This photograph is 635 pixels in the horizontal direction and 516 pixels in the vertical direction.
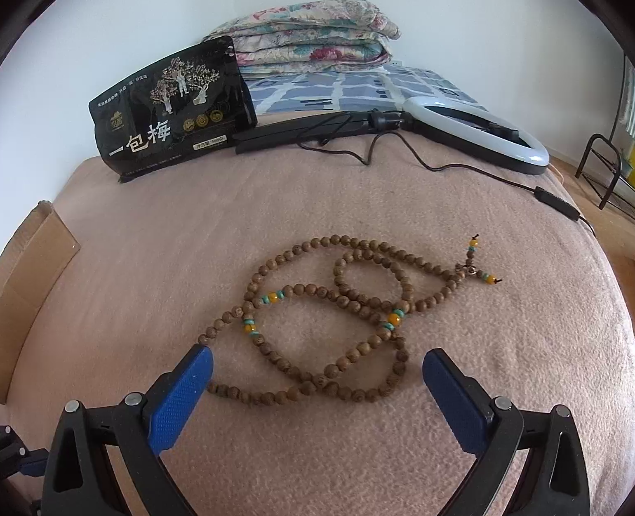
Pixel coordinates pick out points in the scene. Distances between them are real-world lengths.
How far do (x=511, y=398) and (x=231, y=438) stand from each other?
146 millimetres

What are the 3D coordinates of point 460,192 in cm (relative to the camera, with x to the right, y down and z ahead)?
(13.1, -6.2, 20.3)

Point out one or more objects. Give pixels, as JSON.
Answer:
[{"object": "black stand", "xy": [478, 126]}]

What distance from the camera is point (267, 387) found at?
110 mm

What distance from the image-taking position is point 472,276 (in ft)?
0.470

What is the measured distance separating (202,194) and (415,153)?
0.727 ft

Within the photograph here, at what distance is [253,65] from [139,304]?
97.7cm

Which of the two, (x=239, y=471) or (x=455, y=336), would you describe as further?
(x=455, y=336)

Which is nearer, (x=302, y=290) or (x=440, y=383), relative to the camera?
(x=440, y=383)

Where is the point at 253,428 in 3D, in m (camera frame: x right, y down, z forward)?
(-0.030, 0.079, 0.097)

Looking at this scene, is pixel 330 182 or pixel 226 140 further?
pixel 226 140

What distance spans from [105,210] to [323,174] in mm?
290

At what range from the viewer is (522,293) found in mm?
130

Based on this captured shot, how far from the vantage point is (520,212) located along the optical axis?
0.602 feet

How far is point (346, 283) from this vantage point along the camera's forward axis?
144 mm

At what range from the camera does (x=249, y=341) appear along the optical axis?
0.127 meters

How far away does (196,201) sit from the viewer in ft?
0.726

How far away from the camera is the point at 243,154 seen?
0.276 m
